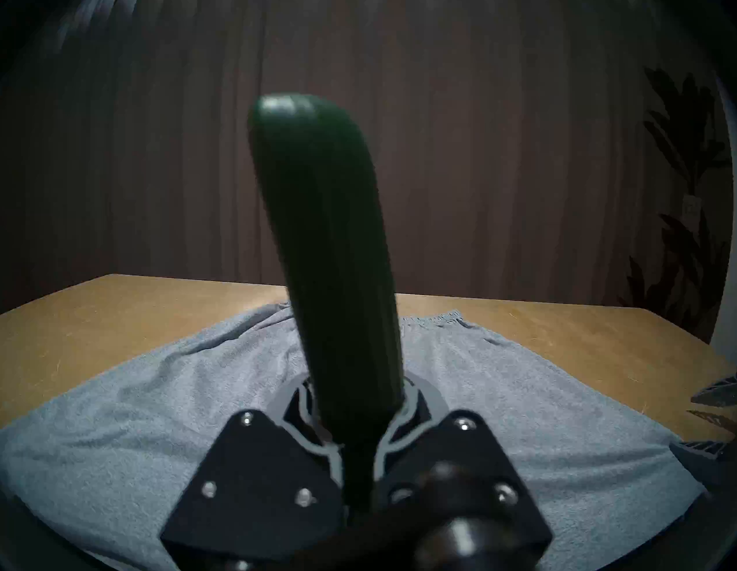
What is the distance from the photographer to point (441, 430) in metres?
0.076

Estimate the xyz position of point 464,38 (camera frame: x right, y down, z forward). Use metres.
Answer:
(0.362, -0.922, 0.902)

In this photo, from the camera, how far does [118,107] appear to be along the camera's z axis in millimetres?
1022

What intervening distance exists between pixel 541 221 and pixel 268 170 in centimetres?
122.0

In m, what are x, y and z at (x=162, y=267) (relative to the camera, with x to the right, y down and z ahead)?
(-0.957, -0.085, 1.210)

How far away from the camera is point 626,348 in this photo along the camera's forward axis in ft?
1.104

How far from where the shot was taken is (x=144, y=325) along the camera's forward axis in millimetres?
343

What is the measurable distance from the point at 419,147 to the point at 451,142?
0.118 meters

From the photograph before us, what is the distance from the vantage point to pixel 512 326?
40.4 cm

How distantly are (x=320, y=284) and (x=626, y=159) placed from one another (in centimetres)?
144.3

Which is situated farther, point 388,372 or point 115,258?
point 115,258

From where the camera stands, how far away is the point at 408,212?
1104mm

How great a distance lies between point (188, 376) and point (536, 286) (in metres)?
1.223

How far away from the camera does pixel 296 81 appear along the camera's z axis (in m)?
1.002

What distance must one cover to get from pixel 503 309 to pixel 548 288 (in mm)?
817

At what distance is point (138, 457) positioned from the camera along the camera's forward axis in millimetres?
151

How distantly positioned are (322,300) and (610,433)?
26.2 centimetres

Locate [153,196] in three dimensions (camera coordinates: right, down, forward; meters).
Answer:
(-0.957, -0.397, 1.123)

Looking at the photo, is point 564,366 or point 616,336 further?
point 616,336

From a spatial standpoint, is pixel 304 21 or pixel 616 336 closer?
pixel 616 336

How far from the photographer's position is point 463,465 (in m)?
0.064

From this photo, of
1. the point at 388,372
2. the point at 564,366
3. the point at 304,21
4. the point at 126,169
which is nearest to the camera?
the point at 388,372

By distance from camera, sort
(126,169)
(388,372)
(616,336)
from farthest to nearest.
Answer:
(126,169)
(616,336)
(388,372)
